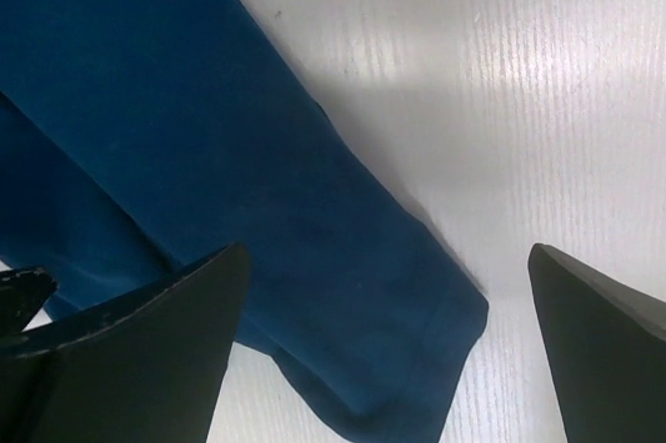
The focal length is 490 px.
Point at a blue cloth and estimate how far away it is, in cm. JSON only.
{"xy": [155, 139], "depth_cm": 19.9}
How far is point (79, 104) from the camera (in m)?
0.193
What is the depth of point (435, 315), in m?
0.228
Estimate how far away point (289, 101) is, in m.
0.202
